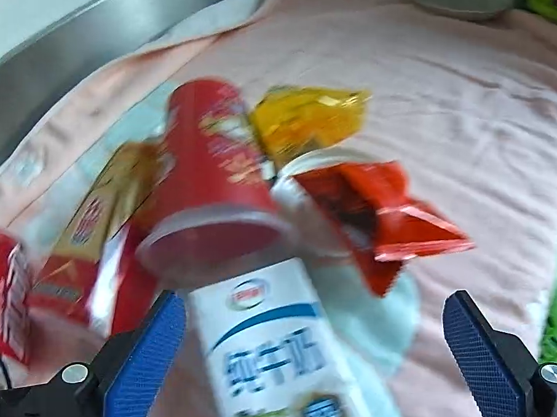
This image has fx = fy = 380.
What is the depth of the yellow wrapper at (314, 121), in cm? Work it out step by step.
True span: about 5.3 cm
Opposite edges: (299, 87), (326, 147)
Span in the image = sqrt((326 - 299)^2 + (147 - 87)^2) = 66 px
Distance = focal length * true span / span in the image = 380 * 5.3 / 66 = 30.5 cm
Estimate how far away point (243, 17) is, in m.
0.488
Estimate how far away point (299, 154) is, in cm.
30.8
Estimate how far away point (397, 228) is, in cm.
19.1
